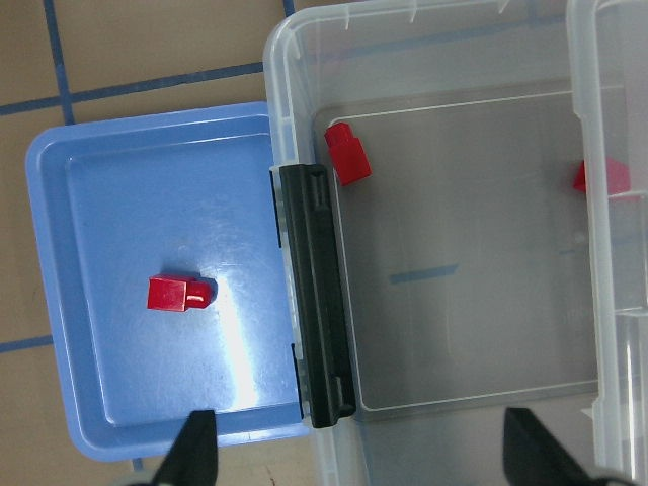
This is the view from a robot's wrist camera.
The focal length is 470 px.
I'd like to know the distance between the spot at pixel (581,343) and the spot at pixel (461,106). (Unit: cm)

28.1 centimeters.

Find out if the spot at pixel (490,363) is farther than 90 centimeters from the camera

Nope.

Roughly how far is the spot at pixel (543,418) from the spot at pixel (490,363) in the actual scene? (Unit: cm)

8.4 centimeters.

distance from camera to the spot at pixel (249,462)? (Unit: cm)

49.6 centimeters.

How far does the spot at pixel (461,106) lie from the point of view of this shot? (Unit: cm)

48.1 centimeters.

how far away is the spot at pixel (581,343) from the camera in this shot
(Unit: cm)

49.6 centimeters.

